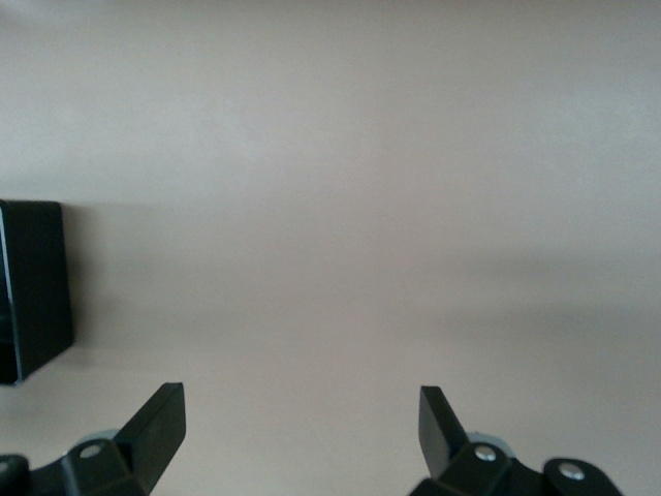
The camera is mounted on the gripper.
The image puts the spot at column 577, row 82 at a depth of 18 inches.
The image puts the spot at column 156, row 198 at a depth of 22 inches.
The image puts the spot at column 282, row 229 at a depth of 21 inches.
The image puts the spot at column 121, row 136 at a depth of 21 inches.
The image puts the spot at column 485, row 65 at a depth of 19 inches.
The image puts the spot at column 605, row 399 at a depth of 20 inches.
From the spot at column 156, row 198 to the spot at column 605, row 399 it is 26 inches.
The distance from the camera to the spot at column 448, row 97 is 19 inches.
